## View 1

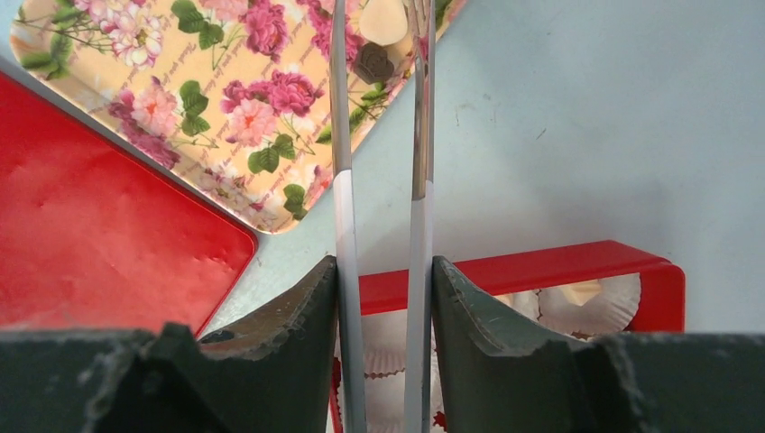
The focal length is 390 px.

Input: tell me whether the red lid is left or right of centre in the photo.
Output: left
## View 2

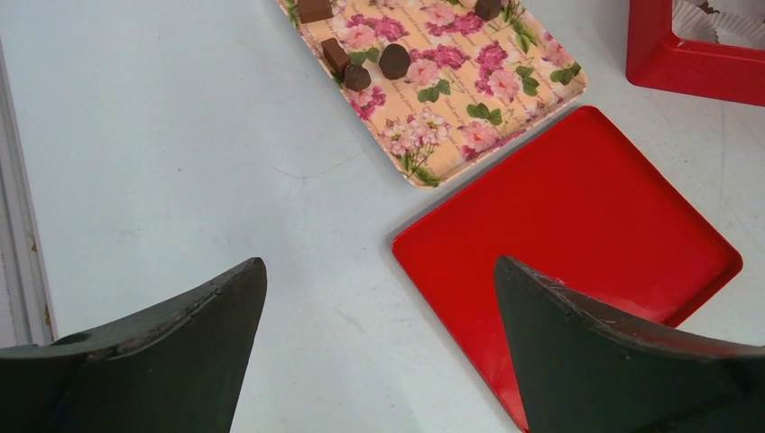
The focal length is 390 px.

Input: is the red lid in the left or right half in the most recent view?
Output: right
